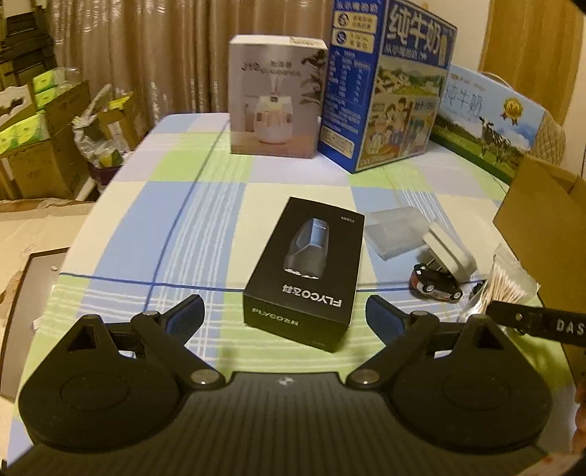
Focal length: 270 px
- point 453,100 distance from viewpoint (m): 0.464
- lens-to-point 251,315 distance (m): 0.200
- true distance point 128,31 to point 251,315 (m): 1.528
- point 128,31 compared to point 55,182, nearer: point 55,182
